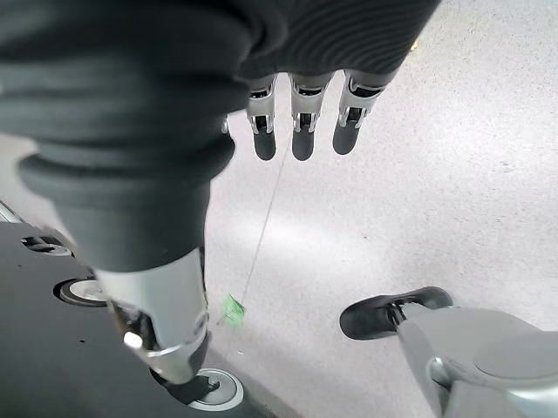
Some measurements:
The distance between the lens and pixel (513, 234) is 0.448 metres.
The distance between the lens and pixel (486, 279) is 0.460 metres.
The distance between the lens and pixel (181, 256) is 0.068 metres.
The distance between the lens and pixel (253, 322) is 0.732 metres.
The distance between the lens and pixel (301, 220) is 0.685 metres.
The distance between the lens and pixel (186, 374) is 0.086 metres.
